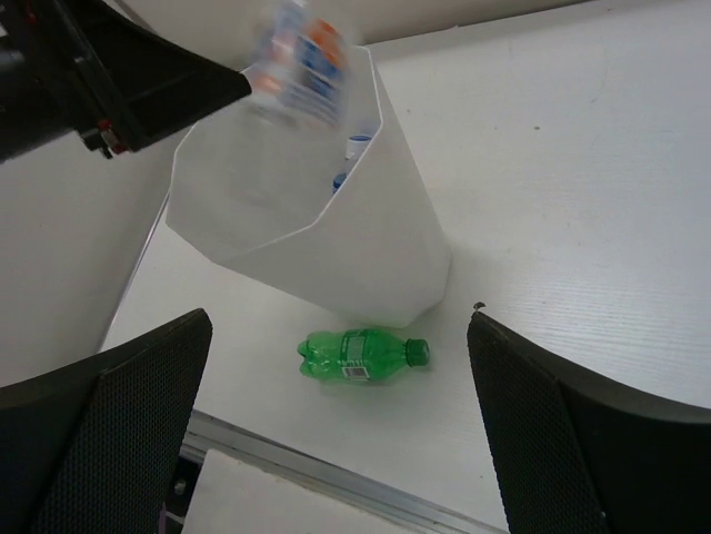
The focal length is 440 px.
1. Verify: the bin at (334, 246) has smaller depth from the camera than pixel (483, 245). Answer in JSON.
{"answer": true}
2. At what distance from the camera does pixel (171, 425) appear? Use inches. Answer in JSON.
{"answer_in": 5}
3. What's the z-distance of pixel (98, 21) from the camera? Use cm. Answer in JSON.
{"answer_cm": 22}
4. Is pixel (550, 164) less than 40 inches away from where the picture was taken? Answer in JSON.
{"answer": true}
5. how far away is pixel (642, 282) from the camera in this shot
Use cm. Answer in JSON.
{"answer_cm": 45}
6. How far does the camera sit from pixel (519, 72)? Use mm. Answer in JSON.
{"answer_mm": 622}
